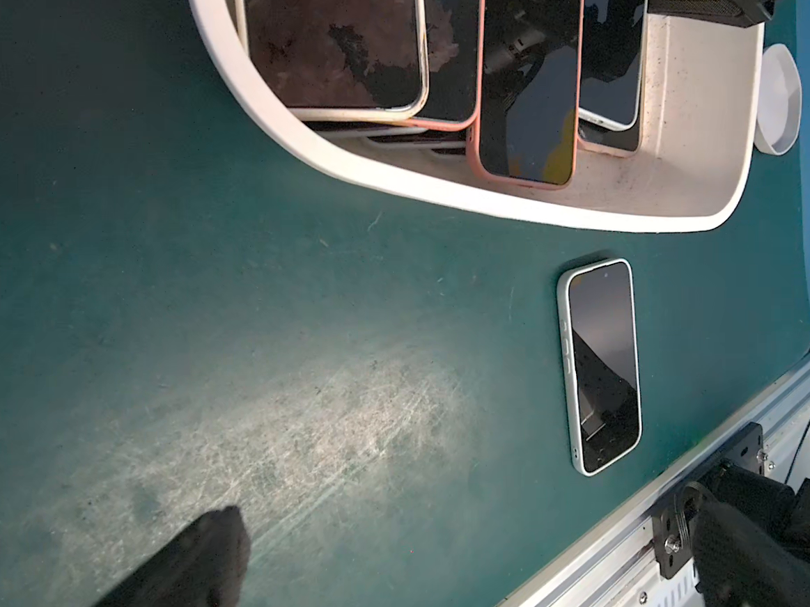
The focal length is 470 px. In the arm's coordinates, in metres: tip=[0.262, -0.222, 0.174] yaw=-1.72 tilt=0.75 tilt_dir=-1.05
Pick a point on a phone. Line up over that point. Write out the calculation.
Phone: pixel (594, 294)
Where the gripper would land: (273, 351)
Offset right in the picture ≈ 0.223 m
Offset up in the picture ≈ 0.010 m
Picture right, in the arm's axes = (cos(yaw), sin(yaw)) = (cos(-1.72), sin(-1.72)) = (-0.149, -0.989)
Picture up, in the arm's axes = (-sin(yaw), cos(yaw)) = (0.989, -0.149)
Move = offset right × picture right + offset up × picture up = 0.223 × (-0.149, -0.989) + 0.010 × (0.989, -0.149) = (-0.023, -0.222) m
Target = tip + move = (0.262, -0.222) + (-0.023, -0.222) = (0.239, -0.444) m
Distance to move = √((-0.023)² + (-0.222)²) = 0.223 m
Lined up before moving (within 0.02 m)? 0.223 ≥ 0.02, so no
